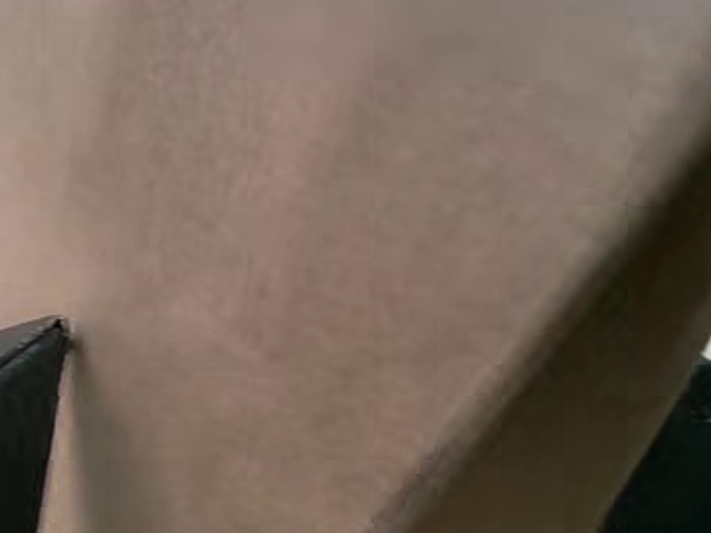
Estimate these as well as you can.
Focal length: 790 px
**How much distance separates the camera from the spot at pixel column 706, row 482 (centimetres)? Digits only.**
7.6

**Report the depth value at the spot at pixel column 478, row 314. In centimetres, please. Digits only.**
6.4

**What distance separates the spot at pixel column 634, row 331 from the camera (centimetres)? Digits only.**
7.0

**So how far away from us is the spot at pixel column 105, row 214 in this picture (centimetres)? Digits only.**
9.8

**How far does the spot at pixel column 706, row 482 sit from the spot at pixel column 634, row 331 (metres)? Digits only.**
0.018

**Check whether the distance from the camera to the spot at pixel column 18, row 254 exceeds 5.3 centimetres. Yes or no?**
yes

